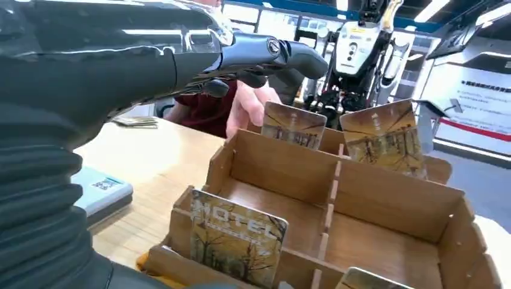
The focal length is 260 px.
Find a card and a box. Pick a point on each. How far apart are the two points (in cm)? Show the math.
Card: pixel (293, 124), depth ≈ 23.7 cm
Box: pixel (380, 221), depth ≈ 24.3 cm
Difference in the image plane ≈ 12.3 cm
Depth difference = 24.3 − 23.7 = 0.6 cm
Distance = √(difference in the image plane² + depth difference²) = √(12.3² + 0.6²) = 12.3 cm
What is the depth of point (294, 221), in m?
0.234
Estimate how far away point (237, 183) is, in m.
0.271
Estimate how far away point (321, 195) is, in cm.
25.4
